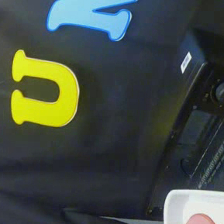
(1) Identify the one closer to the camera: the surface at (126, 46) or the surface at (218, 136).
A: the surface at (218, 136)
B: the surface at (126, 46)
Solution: A
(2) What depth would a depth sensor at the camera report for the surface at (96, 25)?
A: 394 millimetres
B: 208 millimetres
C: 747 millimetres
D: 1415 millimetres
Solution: C
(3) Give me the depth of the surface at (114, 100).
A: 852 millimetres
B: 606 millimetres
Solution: A
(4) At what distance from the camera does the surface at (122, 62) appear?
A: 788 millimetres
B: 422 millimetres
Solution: A
